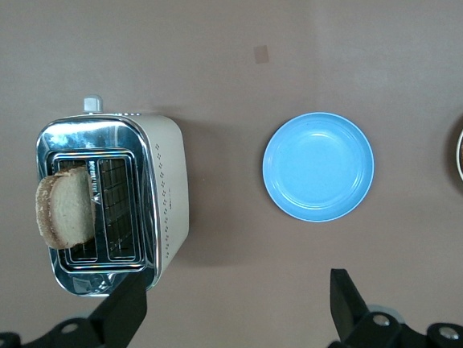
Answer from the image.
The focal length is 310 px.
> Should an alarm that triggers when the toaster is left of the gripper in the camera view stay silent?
no
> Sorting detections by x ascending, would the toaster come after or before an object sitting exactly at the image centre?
before
